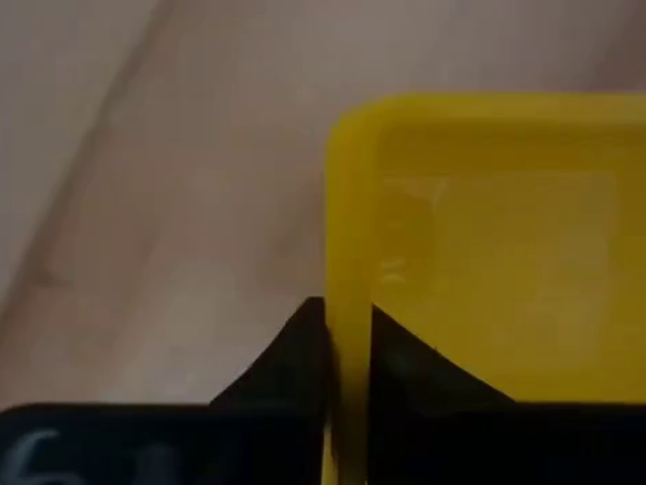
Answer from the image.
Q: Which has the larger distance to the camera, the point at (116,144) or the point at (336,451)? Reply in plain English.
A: I'd go with the point at (116,144).
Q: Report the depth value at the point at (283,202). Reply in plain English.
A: About 15 centimetres.
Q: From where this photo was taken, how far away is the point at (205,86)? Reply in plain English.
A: Roughly 14 centimetres.
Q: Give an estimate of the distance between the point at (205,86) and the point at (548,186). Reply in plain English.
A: 12 centimetres
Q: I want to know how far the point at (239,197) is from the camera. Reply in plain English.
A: The camera is 14 centimetres from the point at (239,197).
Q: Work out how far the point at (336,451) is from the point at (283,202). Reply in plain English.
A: Just about 8 centimetres.
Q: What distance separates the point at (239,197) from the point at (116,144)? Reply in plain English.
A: Roughly 4 centimetres.
